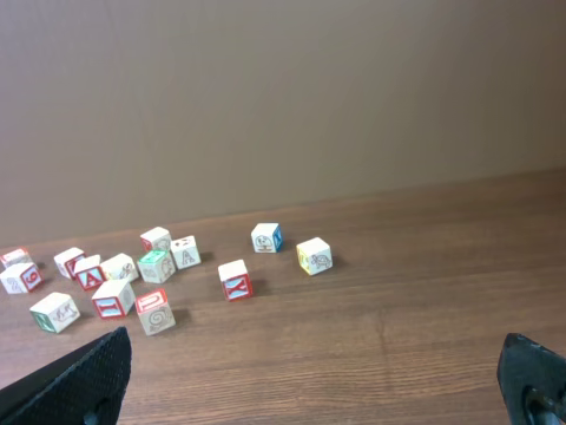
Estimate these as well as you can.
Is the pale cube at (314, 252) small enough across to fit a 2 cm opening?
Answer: no
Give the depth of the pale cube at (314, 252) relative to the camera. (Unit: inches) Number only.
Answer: 17.7
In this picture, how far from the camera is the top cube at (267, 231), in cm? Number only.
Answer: 50.9
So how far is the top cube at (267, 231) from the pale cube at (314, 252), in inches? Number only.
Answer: 3.5
